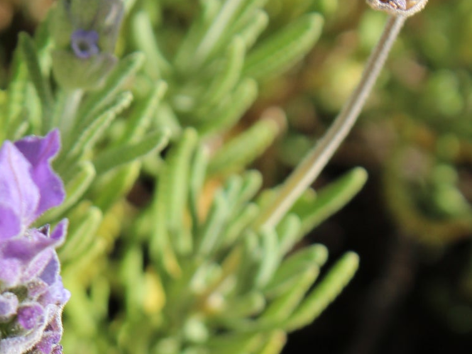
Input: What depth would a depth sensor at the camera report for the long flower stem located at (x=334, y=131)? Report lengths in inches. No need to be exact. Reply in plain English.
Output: In this image, the depth of the long flower stem located at (x=334, y=131) is roughly 10 inches.
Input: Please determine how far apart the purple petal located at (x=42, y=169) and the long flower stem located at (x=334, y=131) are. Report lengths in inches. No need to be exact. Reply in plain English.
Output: Measured point to point, the purple petal located at (x=42, y=169) and the long flower stem located at (x=334, y=131) are 2 inches apart.
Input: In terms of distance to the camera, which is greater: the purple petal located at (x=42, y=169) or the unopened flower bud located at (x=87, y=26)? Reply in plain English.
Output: Between the purple petal located at (x=42, y=169) and the unopened flower bud located at (x=87, y=26), the greater distance from the camera belongs to the unopened flower bud.
